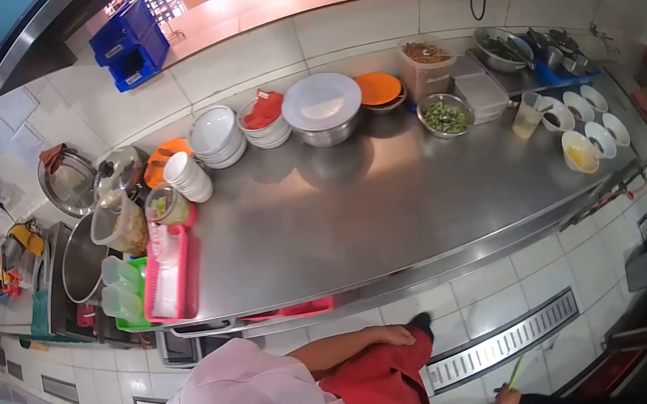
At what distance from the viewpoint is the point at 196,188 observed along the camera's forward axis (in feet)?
2.438

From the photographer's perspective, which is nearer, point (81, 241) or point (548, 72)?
point (548, 72)

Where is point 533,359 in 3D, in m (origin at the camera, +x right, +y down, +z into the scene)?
(1.128, 0.863, 1.027)

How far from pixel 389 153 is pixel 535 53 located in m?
0.731

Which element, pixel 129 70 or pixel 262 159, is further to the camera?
pixel 262 159

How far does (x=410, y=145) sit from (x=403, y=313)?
3.061 ft

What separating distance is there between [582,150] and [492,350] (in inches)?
42.96

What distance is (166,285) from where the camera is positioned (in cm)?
71.6

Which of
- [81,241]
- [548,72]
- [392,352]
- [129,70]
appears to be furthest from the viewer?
[81,241]

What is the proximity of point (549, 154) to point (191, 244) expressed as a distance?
3.818ft

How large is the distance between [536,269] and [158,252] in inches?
71.42

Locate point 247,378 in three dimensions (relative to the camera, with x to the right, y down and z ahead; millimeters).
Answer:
(-60, 137, 182)

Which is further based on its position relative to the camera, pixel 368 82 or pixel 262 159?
pixel 262 159

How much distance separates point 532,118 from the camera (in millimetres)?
656

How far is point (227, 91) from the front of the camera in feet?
2.677

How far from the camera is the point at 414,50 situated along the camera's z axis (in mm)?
738

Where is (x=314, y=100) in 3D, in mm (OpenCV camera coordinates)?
(-27, -282, 751)

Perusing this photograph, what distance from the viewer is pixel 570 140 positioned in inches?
24.22

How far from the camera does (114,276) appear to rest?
0.662m

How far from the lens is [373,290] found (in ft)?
3.074

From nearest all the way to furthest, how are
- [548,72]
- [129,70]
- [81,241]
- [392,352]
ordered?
[392,352] → [129,70] → [548,72] → [81,241]

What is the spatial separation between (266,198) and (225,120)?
0.881 ft

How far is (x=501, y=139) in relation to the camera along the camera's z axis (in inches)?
30.23
